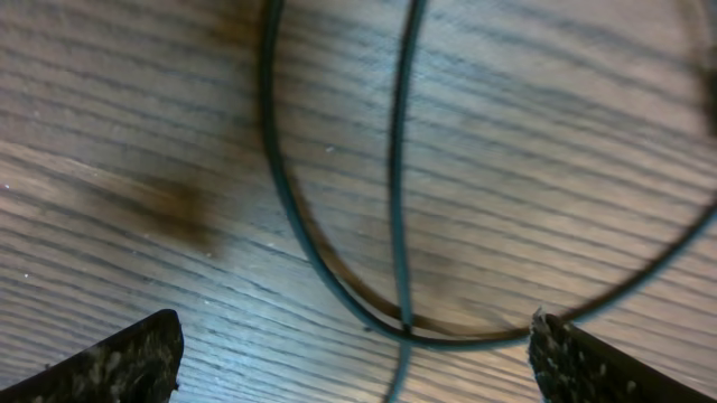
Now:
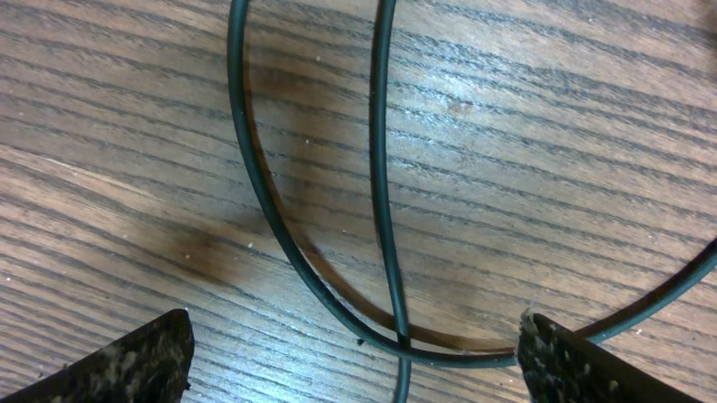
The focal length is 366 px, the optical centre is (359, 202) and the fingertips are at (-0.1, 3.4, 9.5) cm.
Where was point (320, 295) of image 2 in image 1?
[335, 291]
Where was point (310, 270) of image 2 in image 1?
[327, 268]
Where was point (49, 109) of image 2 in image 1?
[68, 110]
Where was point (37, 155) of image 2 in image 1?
[55, 155]
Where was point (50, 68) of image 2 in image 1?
[69, 68]
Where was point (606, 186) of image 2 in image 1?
[590, 196]
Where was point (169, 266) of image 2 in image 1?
[191, 264]
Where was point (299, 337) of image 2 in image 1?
[312, 326]
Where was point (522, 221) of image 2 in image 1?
[517, 225]
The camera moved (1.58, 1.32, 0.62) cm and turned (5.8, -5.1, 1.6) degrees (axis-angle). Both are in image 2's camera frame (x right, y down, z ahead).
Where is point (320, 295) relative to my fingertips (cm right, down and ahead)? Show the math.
In image 1: (335, 291)
Lens distortion: small
Corrected for the turn = (335, 291) rotated by (-5.8, 5.1, -1.6) degrees = (370, 331)
Shift in x = 370 - 320 = 50 px
Pixels from centre = 370 - 359 = 11 px
Depth = (focal length * move right - pixels from centre * move ahead) / shift = (366 * 1.58 - 11 * 0.62) / 50 = (578.28 - 6.82) / 50 = 571.46 / 50 = 11.4 cm
Right of the camera = (x - centre x) * depth / focal length = (320 - 359) * 11.4 / 366 = -1.2 cm
Down from the camera = (y - centre y) * depth / focal length = (295 - 202) * 11.4 / 366 = 2.9 cm
From the fingertips = (right, down, depth) - fingertips = (-1.2, 2.9, 11.4) - (-0.1, 3.4, 9.5) = (-1.1, -0.5, 1.9) cm
Between the fingers? no
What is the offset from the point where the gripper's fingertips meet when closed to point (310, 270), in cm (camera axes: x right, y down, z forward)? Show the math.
In image 1: (327, 268)
Lens distortion: small
Corrected for the turn = (327, 268) rotated by (-5.8, 5.1, -1.6) degrees = (362, 307)
Shift in x = 362 - 310 = 52 px
Pixels from centre = 362 - 359 = 3 px
Depth = (focal length * move right - pixels from centre * move ahead) / shift = (366 * 1.58 - 3 * 0.62) / 52 = (578.28 - 1.86) / 52 = 576.42 / 52 = 11.1 cm
Right of the camera = (x - centre x) * depth / focal length = (310 - 359) * 11.1 / 366 = -1.5 cm
Down from the camera = (y - centre y) * depth / focal length = (270 - 202) * 11.1 / 366 = 2.1 cm
From the fingertips = (right, down, depth) - fingertips = (-1.5, 2.1, 11.1) - (-0.1, 3.4, 9.5) = (-1.4, -1.3, 1.6) cm
Between the fingers? no
